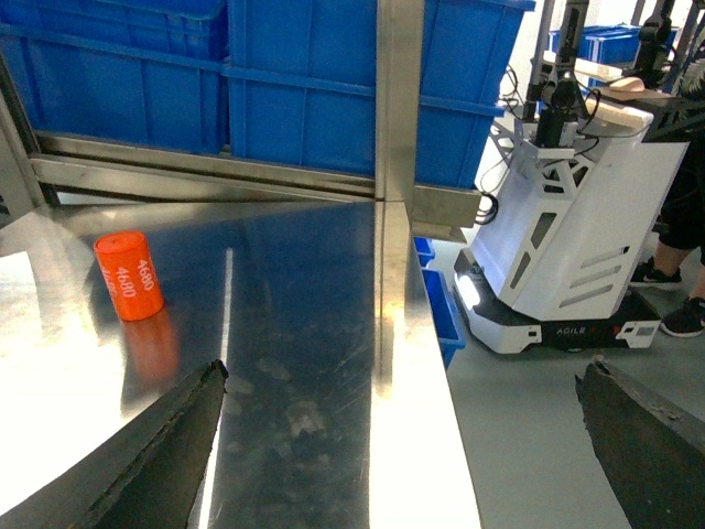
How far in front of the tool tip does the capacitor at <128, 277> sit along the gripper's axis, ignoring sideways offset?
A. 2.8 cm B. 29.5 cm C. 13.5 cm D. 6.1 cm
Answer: B. 29.5 cm
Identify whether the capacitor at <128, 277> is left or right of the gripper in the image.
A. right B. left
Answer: B. left
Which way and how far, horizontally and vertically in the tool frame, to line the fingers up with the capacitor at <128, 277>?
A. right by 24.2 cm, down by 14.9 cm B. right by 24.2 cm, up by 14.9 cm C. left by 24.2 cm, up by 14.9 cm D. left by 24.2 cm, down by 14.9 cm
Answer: D. left by 24.2 cm, down by 14.9 cm
